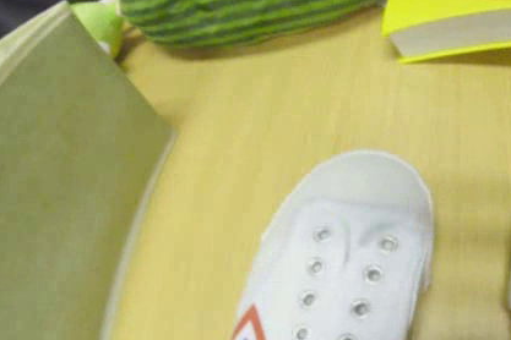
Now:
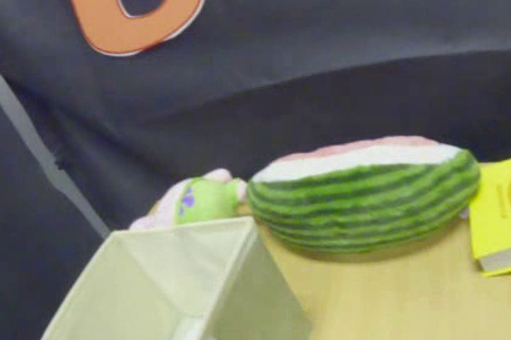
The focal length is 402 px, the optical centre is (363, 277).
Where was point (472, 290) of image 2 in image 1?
[381, 81]
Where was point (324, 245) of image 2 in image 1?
[192, 37]
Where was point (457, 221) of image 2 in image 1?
[373, 8]
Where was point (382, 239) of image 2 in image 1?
[260, 19]
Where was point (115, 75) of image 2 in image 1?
out of view
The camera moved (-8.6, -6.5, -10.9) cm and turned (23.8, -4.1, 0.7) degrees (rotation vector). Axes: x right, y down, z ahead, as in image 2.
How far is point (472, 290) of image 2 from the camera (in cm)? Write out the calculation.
Same point in image 1: (381, 81)
Lens distortion: too large to triangulate
Depth by eye ≈ 43.9 cm
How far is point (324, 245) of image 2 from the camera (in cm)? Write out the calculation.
Same point in image 1: (192, 37)
Lens distortion: too large to triangulate
Depth by eye ≈ 48.6 cm
